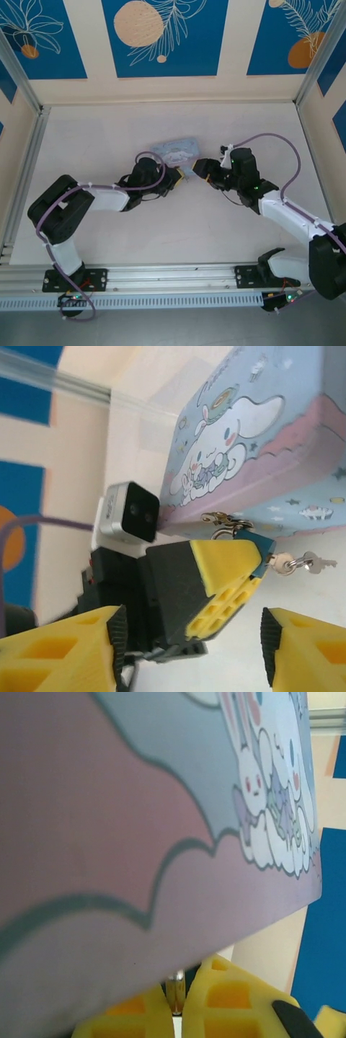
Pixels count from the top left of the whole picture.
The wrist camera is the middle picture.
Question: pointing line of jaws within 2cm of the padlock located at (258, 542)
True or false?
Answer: false

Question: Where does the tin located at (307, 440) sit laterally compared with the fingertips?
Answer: right 4.6cm

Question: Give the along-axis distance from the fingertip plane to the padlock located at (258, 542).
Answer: 7.9cm

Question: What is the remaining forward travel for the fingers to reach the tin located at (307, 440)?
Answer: 4.8cm

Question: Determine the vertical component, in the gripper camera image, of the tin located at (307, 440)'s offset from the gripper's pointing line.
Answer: up 5.0cm

